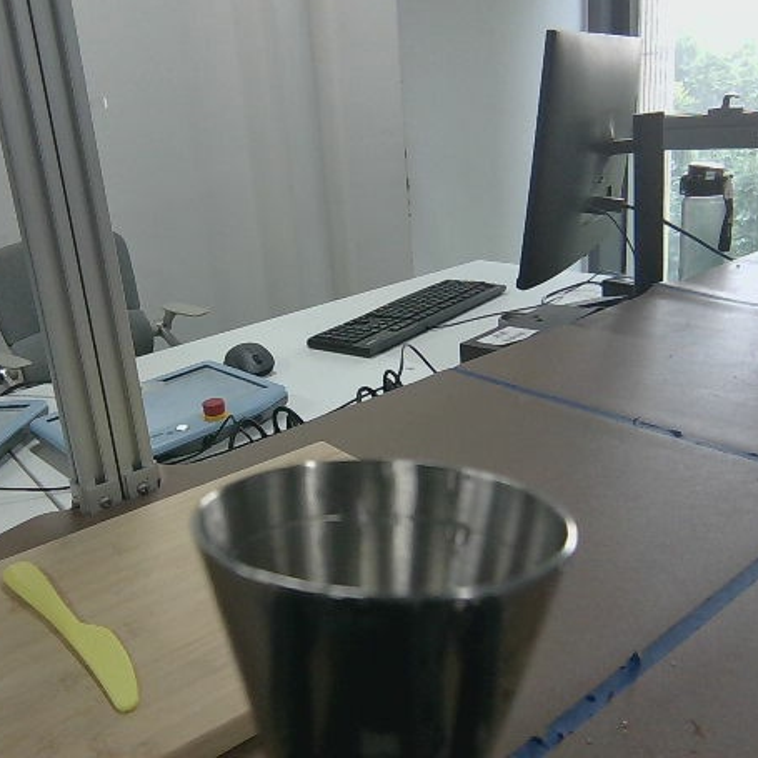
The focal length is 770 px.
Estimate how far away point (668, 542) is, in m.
0.507
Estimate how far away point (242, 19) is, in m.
2.732
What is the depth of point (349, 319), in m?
1.472
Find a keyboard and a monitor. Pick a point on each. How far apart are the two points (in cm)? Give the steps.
Keyboard: at (387, 325), depth ≈ 135.3 cm
Monitor: at (590, 70), depth ≈ 102.9 cm
Gap across the image ≈ 39.9 cm
Depth gap = 135.3 − 102.9 = 32.4 cm
Total distance = √(gap across the image² + depth gap²) = √(39.9² + 32.4²) = 51.4 cm
